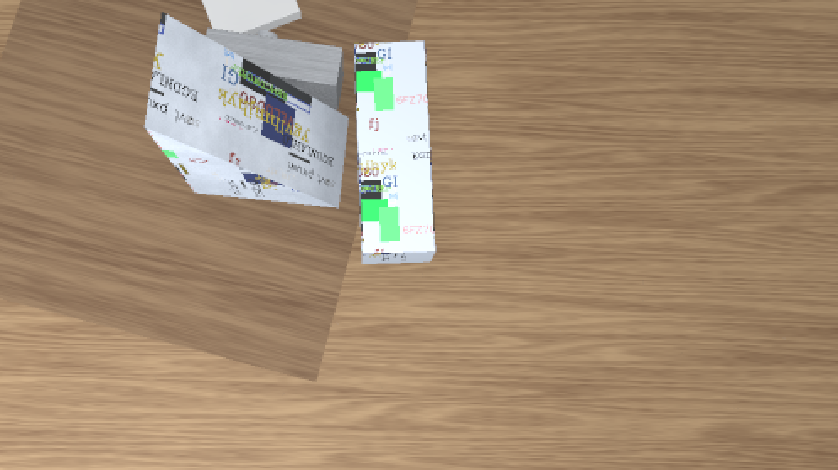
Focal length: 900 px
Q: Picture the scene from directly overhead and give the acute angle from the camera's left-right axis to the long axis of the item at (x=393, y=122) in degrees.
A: 87
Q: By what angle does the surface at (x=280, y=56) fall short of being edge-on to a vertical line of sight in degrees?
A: 90
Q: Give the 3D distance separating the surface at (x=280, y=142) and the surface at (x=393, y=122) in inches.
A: 3.5
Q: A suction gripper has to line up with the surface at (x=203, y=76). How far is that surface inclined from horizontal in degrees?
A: 56
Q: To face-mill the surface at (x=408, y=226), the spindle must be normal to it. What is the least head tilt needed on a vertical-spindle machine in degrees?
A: 0
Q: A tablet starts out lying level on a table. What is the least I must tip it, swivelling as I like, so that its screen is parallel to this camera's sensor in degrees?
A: 11
